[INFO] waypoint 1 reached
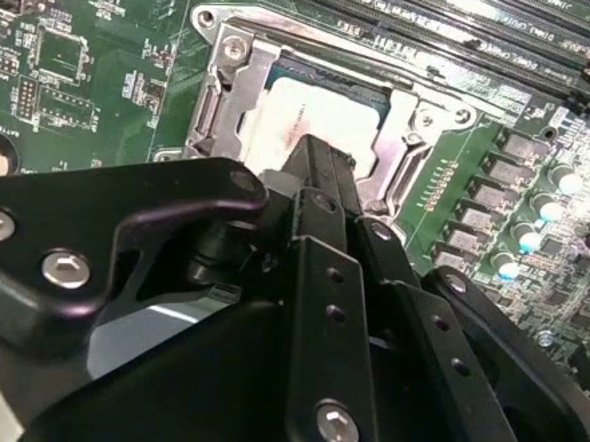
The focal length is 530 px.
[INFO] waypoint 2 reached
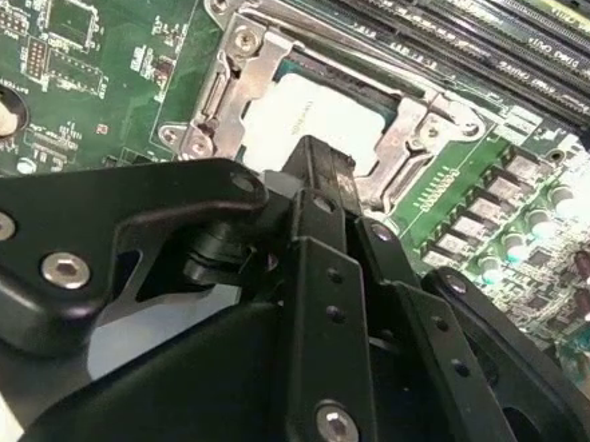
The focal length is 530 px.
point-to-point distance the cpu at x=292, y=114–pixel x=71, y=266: 0.121m.
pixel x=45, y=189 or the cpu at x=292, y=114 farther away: The cpu at x=292, y=114.
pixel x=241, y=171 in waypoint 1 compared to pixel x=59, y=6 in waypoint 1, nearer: Pixel x=241, y=171 in waypoint 1.
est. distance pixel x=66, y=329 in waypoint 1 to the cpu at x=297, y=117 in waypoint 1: 0.128m.
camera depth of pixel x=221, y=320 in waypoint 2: 0.085m.
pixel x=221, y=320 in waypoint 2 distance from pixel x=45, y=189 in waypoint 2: 0.035m.
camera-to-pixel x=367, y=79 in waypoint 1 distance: 0.179m.
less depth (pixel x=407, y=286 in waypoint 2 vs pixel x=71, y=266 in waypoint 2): Pixel x=71, y=266 in waypoint 2.
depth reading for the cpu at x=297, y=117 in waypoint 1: 0.183m.
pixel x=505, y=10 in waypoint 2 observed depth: 0.156m.
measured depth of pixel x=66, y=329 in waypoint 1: 0.069m.
